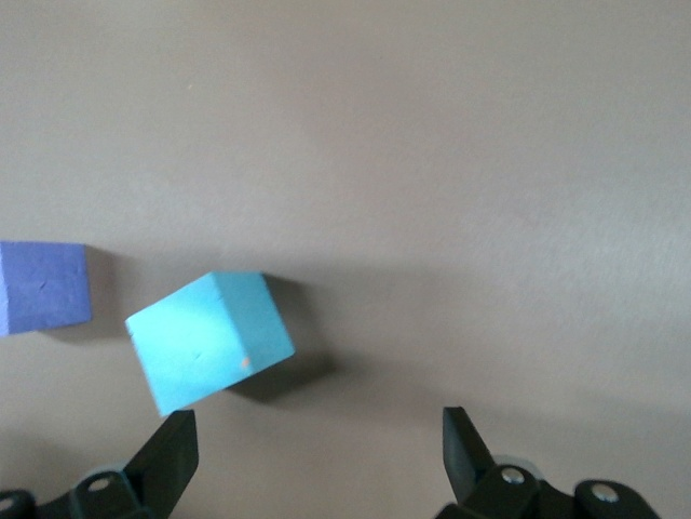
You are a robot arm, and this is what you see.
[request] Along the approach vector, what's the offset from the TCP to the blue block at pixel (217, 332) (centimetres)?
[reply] about 5.8 cm
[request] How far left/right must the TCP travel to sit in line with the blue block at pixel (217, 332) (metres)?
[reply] left by 0.057 m
